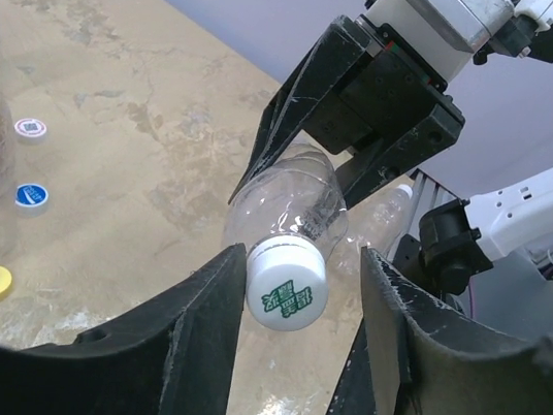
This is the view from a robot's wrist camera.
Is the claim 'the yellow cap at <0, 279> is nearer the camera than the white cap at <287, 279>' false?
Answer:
yes
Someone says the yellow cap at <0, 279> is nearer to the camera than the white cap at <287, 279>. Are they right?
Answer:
no
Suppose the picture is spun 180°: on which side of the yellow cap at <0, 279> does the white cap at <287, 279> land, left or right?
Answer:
left
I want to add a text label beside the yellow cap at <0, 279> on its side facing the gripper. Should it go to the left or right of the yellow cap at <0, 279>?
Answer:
right
